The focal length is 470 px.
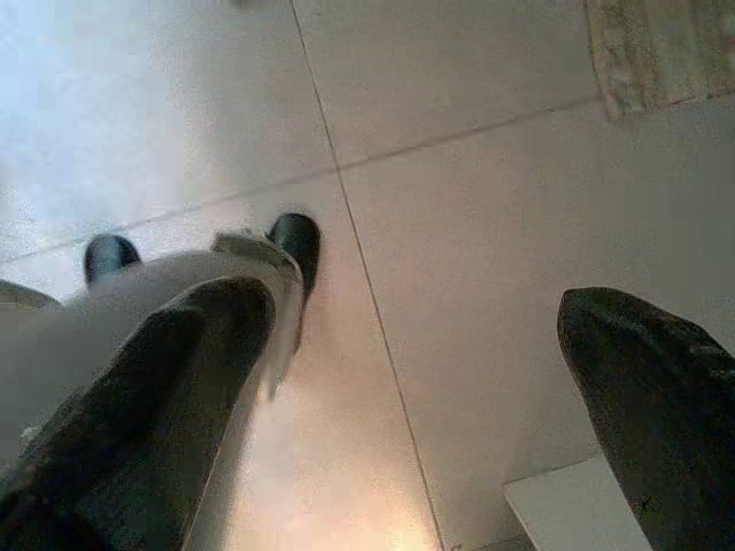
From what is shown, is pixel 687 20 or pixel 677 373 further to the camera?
pixel 687 20

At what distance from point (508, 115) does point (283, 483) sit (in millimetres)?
607

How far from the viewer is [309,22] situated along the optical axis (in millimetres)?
582

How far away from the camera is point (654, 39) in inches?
23.92

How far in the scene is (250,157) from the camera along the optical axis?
0.60 metres

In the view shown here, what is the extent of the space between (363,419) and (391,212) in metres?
0.29

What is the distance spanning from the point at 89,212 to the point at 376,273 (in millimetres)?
388

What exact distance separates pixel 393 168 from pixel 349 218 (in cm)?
8.8

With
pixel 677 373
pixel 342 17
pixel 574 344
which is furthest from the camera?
pixel 342 17

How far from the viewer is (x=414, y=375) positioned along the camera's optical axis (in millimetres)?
646

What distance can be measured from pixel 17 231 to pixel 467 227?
596mm

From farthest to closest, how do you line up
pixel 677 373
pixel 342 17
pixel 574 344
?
1. pixel 342 17
2. pixel 574 344
3. pixel 677 373

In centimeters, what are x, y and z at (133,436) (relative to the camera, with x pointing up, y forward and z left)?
(-2.1, 5.7, 2.9)

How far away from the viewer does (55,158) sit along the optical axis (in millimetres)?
594

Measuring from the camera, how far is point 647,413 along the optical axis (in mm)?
72

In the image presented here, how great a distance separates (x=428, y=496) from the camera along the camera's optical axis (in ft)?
2.22

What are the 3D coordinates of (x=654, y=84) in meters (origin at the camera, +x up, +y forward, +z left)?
(0.247, 0.615, -0.385)

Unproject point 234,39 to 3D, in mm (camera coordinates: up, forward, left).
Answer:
(291, 582, 169)

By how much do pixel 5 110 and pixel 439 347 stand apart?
64.4cm

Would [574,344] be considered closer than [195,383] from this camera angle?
No

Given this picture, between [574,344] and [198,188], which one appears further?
[198,188]

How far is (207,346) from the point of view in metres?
0.07

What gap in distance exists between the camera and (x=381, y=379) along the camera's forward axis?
0.65 m
